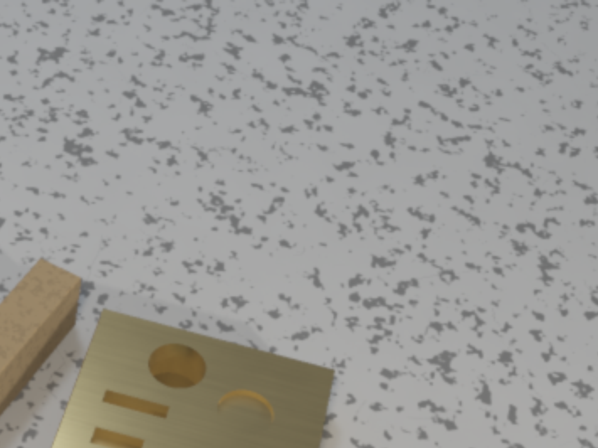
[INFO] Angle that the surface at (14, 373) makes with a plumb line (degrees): 0°
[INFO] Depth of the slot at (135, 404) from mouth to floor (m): 0.006 m
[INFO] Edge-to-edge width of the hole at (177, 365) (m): 0.030 m
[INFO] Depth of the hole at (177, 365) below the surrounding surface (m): 0.023 m
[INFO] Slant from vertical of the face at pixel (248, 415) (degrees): 90°
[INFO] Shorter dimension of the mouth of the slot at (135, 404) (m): 0.008 m
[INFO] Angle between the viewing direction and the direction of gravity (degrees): 48°
